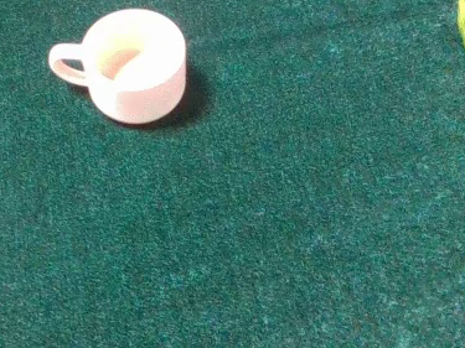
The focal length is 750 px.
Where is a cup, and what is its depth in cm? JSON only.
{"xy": [134, 67], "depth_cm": 44.3}
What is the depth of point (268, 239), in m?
0.385
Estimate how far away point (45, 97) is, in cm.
44.1
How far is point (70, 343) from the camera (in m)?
0.362
